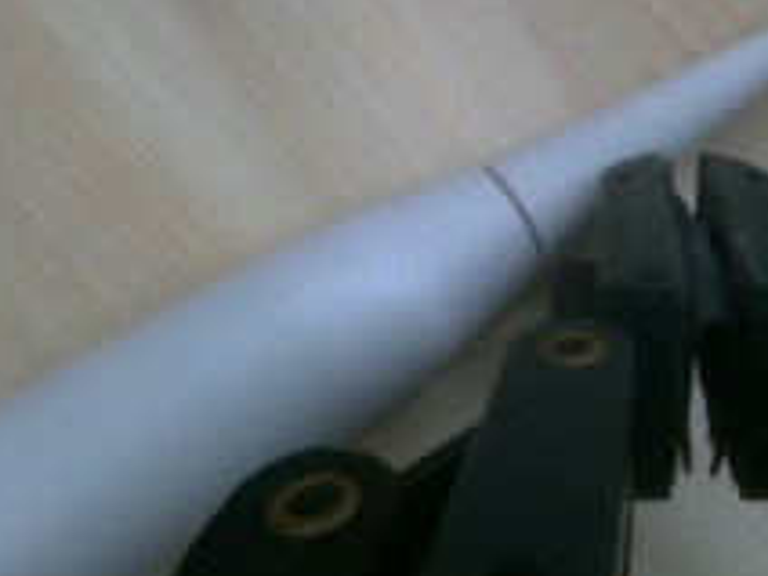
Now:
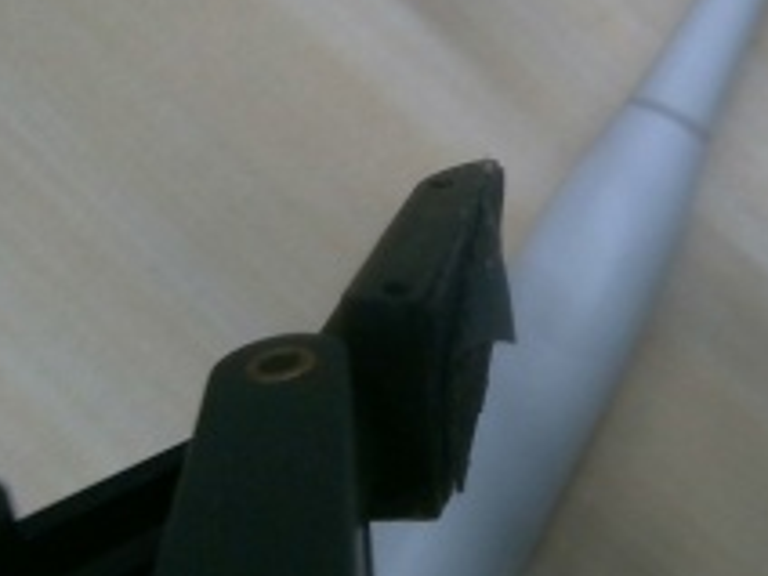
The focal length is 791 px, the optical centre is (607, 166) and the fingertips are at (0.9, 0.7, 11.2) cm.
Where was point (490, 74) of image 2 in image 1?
[190, 12]
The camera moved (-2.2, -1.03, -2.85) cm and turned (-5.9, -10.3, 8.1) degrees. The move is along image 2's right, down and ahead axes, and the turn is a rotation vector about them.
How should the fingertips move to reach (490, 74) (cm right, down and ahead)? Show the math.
Same point in image 1: (190, 12)
Lens distortion: small
Without the rotation = (190, 12) rotated by (5.9, 10.3, -8.1) degrees = (329, -11)
Disparity in x = 329 - 490 = -161 px
Pixels from centre = 329 - 607 = -278 px
Depth = (focal length · move right - pixels from centre · move ahead) / disparity = (791 · (-2.2) - (-278) · (-2.85)) / (-161) = (-1740.2 - 792.3) / (-161) = -2532.5 / (-161) = 15.7 cm
Right of the camera = (x - centre x) · depth / focal length = (490 - 607) · 15.7 / 791 = -2.3 cm
Down from the camera = (y - centre y) · depth / focal length = (74 - 166) · 15.7 / 791 = -1.8 cm
From the fingertips = (right, down, depth) - fingertips = (-2.3, -1.8, 15.7) - (0.9, 0.7, 11.2) = (-3.2, -2.5, 4.5) cm
If I closed now, would that point be between the fingertips? no
